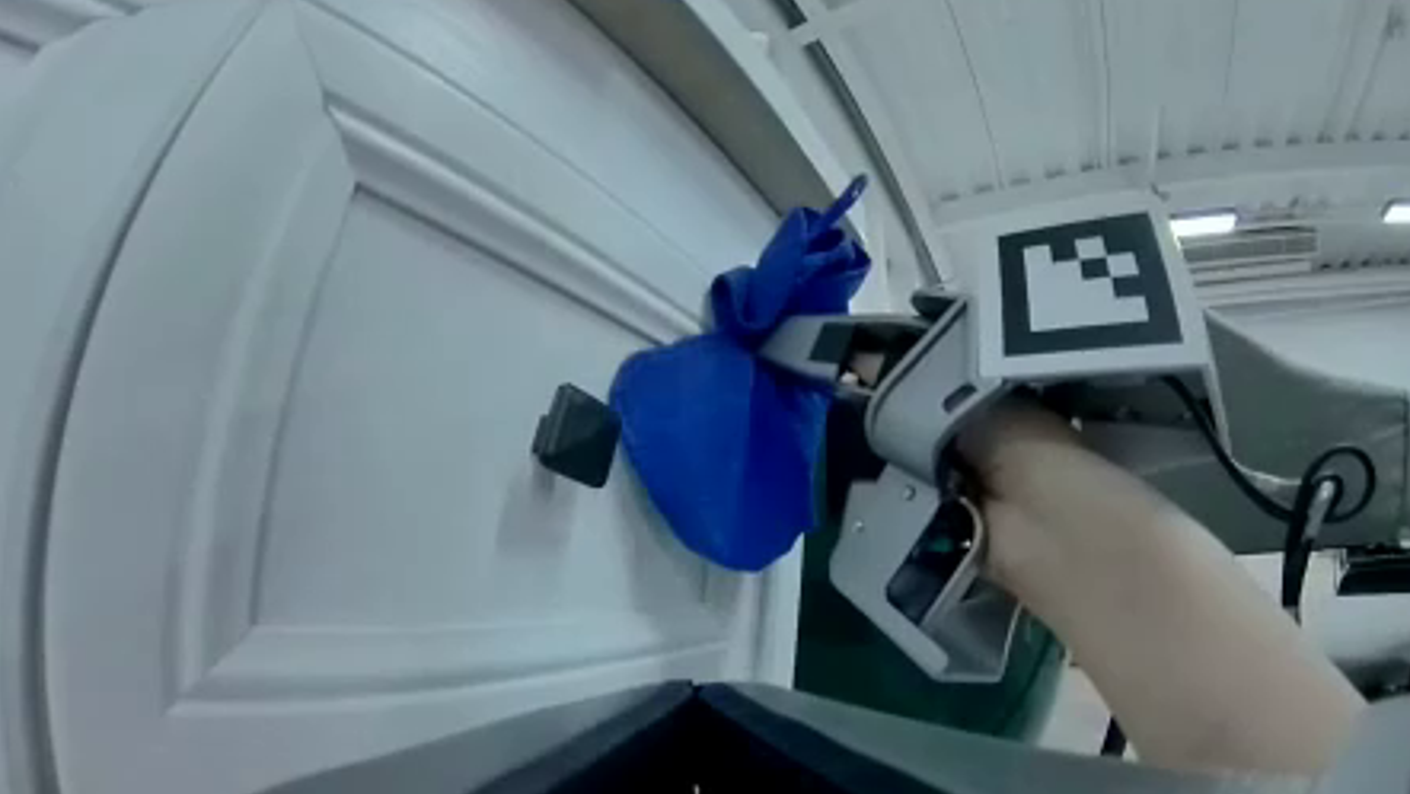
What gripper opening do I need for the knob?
about 0.029 meters
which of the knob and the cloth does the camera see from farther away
the cloth
